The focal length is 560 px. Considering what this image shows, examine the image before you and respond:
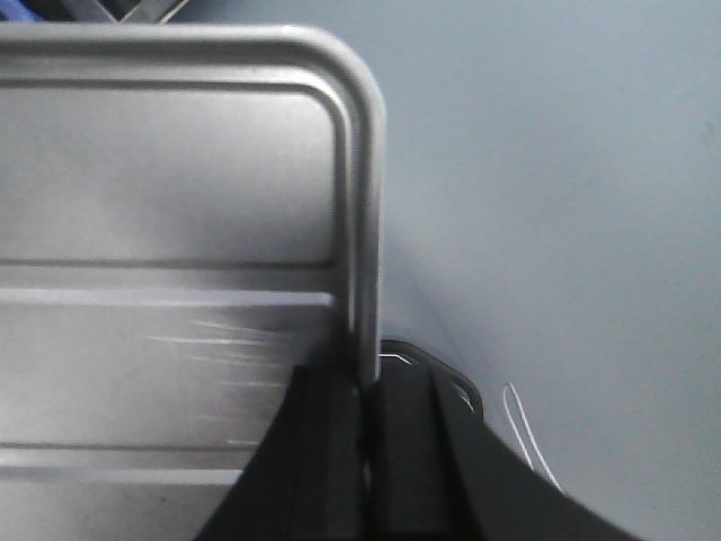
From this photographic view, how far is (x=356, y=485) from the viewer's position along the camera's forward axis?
0.247 feet

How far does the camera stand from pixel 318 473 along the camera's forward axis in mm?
76

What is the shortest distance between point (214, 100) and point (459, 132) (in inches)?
33.50

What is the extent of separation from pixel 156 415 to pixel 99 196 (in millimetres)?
51

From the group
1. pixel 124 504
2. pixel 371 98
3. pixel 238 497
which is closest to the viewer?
pixel 238 497

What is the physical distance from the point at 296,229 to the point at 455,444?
5.3cm

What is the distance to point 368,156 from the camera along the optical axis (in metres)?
0.104

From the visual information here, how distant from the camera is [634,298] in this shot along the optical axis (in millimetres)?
941

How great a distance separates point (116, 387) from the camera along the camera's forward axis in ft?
0.408

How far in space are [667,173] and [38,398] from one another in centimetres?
92.6

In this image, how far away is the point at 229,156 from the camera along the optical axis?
109 millimetres

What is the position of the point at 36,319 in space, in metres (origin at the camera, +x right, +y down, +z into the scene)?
(-0.069, 0.015, 0.119)

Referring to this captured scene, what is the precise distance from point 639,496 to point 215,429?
110.8cm

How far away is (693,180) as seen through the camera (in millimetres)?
919

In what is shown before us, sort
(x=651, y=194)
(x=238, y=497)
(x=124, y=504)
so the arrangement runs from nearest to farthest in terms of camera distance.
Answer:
1. (x=238, y=497)
2. (x=124, y=504)
3. (x=651, y=194)

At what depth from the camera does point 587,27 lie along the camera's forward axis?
906mm

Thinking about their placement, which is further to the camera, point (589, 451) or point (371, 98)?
point (589, 451)

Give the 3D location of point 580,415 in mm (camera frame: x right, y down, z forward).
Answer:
(380, 285, 968)

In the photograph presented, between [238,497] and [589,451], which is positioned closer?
[238,497]

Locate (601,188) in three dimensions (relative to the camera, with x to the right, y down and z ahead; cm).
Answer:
(36.5, -9.4, 85.2)

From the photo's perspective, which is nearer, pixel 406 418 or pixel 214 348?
pixel 406 418

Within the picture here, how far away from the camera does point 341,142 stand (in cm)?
10.7

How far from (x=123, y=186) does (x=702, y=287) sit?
1.049m
